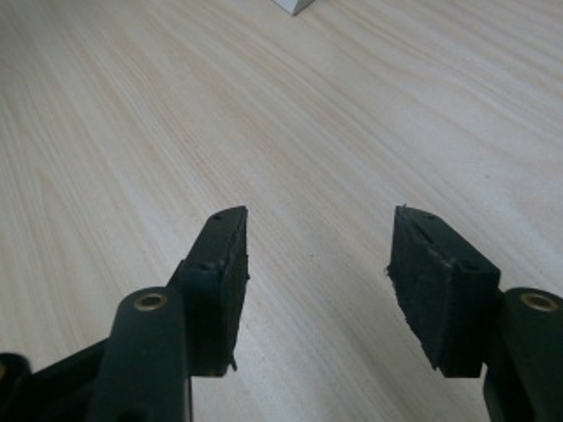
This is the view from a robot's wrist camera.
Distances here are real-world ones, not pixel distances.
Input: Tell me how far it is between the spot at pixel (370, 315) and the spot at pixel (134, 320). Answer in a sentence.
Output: The segment joining the spot at pixel (370, 315) and the spot at pixel (134, 320) has a length of 0.110 m.
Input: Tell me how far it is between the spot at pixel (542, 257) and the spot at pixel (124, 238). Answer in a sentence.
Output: The segment joining the spot at pixel (542, 257) and the spot at pixel (124, 238) has a length of 0.192 m.
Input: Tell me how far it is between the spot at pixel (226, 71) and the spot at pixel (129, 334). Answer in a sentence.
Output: The segment joining the spot at pixel (226, 71) and the spot at pixel (129, 334) has a length of 0.193 m.
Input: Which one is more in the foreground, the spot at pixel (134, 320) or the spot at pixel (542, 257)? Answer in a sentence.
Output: Comparing the spot at pixel (134, 320) with the spot at pixel (542, 257), the nearer to the camera is the spot at pixel (134, 320).
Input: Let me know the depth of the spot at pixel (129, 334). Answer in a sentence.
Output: The spot at pixel (129, 334) has a depth from the camera of 0.064 m.
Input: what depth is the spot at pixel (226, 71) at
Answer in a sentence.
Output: The spot at pixel (226, 71) appears at a camera distance of 0.226 m.
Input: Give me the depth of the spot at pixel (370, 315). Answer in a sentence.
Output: The distance between the lens and the spot at pixel (370, 315) is 0.155 m.
